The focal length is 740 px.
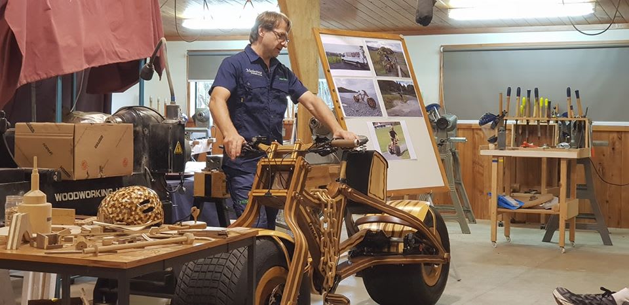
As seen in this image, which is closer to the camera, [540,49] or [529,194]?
[529,194]

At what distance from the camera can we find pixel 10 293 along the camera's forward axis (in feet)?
11.4

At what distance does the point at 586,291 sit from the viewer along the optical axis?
5000 mm

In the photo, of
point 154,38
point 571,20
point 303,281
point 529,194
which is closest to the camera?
point 303,281

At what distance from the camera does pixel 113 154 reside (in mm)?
3457

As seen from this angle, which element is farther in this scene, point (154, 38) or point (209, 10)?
point (209, 10)

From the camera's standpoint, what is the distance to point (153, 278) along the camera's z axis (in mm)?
3822

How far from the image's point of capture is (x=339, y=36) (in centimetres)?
507

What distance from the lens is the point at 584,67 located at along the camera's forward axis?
8.81 meters

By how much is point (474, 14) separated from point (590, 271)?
144 inches

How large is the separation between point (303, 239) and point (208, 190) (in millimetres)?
1605

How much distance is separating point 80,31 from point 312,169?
161 centimetres

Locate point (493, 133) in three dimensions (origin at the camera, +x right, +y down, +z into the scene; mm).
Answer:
(1956, -211, 8047)

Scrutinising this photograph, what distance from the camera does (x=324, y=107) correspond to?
4152mm

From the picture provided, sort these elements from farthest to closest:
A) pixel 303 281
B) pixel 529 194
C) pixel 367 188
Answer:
pixel 529 194
pixel 367 188
pixel 303 281

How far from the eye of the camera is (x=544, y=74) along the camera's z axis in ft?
29.5

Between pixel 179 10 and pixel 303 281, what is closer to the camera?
pixel 303 281

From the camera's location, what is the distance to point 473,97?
9.25 m

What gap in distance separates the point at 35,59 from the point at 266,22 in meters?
1.24

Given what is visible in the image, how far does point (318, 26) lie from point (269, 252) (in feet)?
11.6

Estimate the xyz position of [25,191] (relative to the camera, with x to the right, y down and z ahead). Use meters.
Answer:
(-1.22, 0.16, 3.11)

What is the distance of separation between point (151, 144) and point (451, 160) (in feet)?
15.7

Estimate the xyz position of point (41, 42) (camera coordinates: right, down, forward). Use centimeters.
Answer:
(-145, -59, 392)
